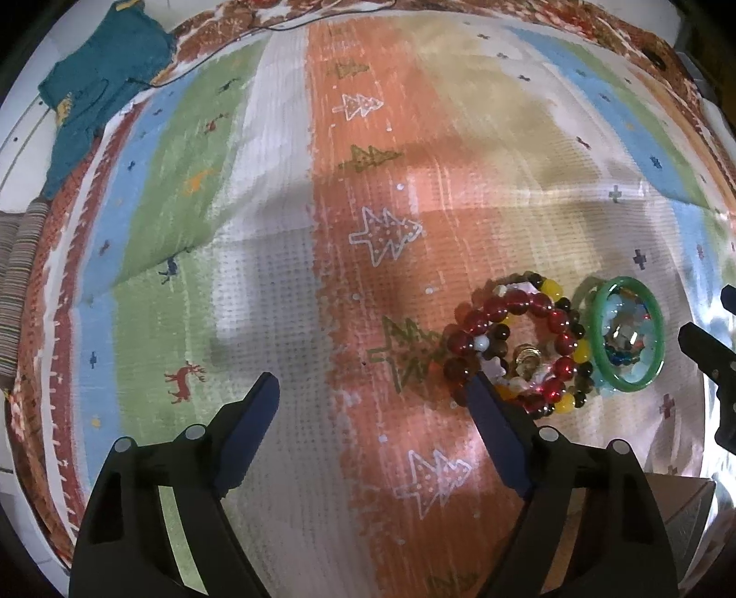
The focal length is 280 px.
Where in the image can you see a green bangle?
(636, 386)

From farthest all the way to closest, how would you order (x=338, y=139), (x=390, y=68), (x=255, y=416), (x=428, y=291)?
(x=390, y=68) > (x=338, y=139) > (x=428, y=291) > (x=255, y=416)

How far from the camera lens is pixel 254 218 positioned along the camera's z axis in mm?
165

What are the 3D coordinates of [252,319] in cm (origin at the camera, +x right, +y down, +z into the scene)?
(-6.7, 0.9, 14.7)

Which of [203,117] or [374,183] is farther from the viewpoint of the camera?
[203,117]

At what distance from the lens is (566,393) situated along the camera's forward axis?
0.410ft

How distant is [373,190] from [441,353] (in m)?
0.104

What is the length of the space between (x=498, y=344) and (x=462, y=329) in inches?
0.87

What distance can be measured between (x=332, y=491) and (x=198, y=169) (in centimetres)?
25.8

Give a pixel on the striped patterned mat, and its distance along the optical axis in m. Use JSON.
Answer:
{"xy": [275, 229], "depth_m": 0.161}

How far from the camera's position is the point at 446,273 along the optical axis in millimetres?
152

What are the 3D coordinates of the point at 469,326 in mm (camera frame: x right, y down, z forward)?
(49, 12, 138)

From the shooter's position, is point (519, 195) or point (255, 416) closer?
point (255, 416)

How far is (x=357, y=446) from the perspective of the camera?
125 millimetres

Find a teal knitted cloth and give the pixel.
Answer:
(106, 77)

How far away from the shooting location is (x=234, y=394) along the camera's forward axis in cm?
13.7

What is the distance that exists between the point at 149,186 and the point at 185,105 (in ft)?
0.470

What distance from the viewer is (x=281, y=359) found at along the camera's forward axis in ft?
0.462

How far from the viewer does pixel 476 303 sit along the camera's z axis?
0.148 m

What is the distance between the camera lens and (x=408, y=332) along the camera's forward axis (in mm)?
144
